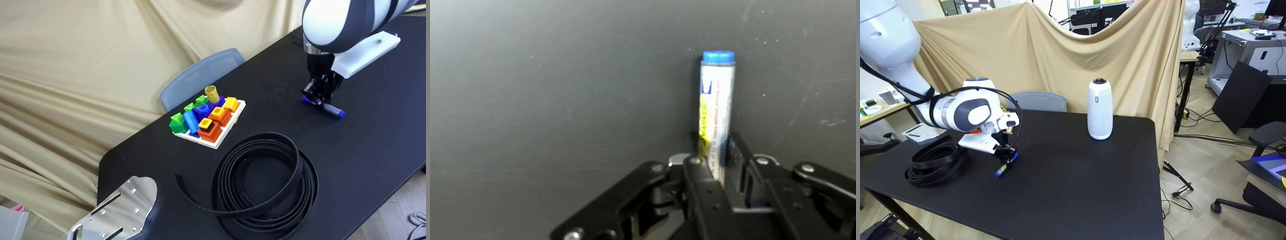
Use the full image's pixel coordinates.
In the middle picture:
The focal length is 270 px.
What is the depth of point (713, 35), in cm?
16.0
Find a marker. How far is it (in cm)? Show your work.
Pixel: (717, 101)
Opposite edges: (699, 116), (730, 118)
Apparent size = √((730 - 699)² + (118 - 116)²) = 31 px
Real size ≈ 1.9 cm
Depth = focal length · real size / apparent size = 270 · 1.9 / 31 = 16.5 cm
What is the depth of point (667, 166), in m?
0.12
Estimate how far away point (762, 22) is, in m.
0.16
